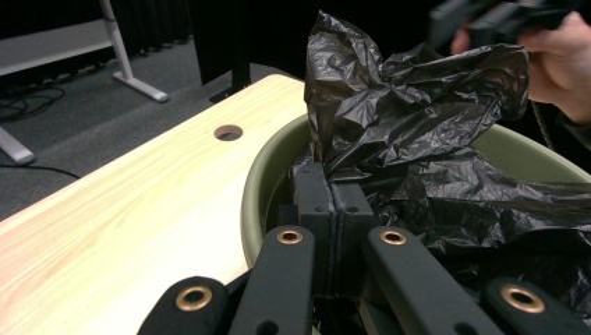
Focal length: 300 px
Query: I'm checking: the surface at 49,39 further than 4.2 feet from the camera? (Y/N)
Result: Y
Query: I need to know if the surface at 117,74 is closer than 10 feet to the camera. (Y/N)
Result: Y
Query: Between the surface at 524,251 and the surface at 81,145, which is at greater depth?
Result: the surface at 81,145
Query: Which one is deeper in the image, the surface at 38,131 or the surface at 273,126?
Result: the surface at 38,131
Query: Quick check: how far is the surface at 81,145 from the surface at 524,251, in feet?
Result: 6 feet
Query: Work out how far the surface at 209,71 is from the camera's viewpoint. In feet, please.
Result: 5 feet
